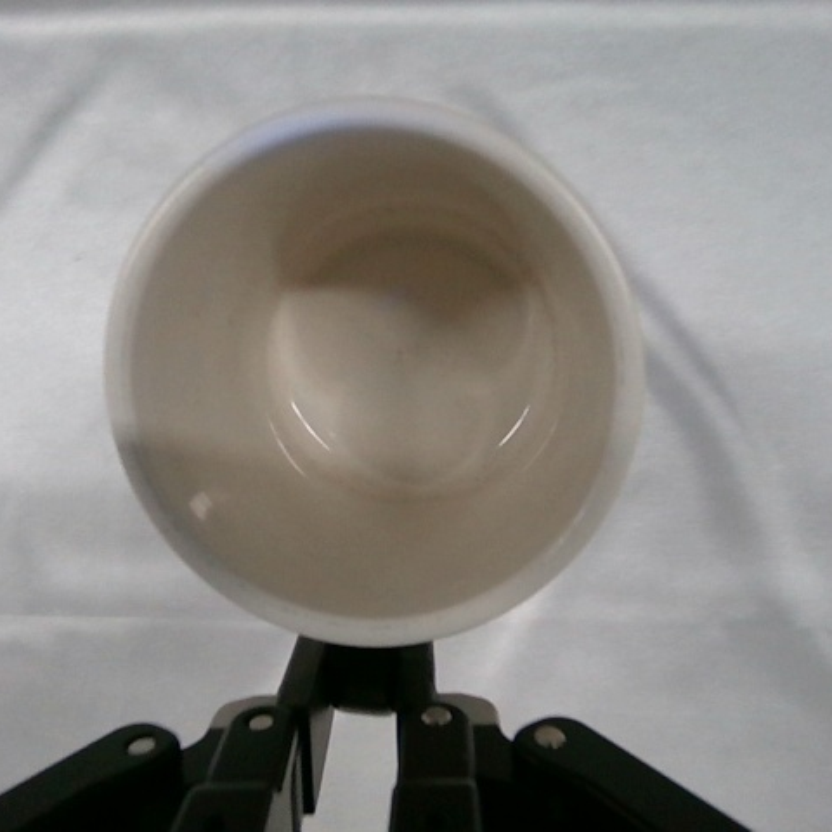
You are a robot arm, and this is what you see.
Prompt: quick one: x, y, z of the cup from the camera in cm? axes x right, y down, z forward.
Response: (-1.0, -1.4, 20.5)

